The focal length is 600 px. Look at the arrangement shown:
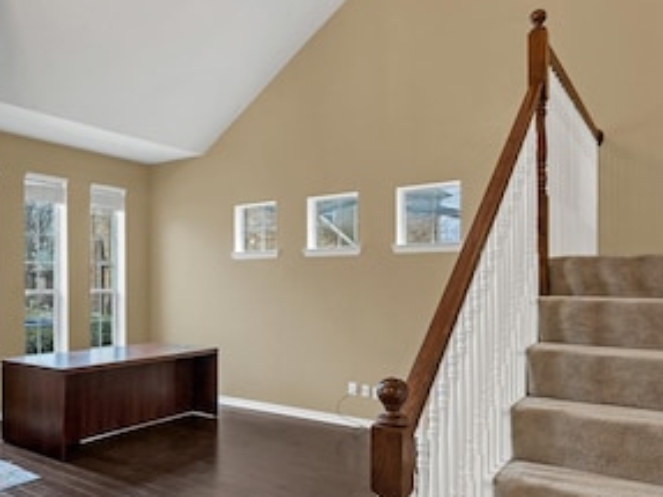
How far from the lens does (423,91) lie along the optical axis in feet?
18.2

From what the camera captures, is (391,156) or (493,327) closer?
(493,327)

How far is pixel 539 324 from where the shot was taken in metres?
2.76

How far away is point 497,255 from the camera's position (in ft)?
7.42

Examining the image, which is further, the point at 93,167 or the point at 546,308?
the point at 93,167

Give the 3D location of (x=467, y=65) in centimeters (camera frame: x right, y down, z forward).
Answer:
(101, -146, 536)

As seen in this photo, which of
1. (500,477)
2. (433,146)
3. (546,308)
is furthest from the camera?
(433,146)

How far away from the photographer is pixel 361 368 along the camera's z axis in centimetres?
571

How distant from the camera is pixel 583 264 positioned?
295 centimetres

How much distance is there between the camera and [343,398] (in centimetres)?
578

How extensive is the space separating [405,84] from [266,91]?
148 cm

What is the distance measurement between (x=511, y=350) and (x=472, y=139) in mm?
3197

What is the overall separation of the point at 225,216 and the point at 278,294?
112 cm

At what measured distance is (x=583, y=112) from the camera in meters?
3.98

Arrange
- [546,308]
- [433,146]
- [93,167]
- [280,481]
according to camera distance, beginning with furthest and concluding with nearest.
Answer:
1. [93,167]
2. [433,146]
3. [280,481]
4. [546,308]

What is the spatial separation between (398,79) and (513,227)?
3450 millimetres

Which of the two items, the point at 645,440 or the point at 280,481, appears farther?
the point at 280,481

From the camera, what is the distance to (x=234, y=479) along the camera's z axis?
13.3 feet

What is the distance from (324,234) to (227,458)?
244 centimetres

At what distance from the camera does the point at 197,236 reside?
6.80m

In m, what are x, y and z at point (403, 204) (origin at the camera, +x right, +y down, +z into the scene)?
(0.55, -0.37, 5.65)

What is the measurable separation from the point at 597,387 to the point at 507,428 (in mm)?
366

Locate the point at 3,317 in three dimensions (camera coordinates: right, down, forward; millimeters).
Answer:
(-3271, 687, 5437)
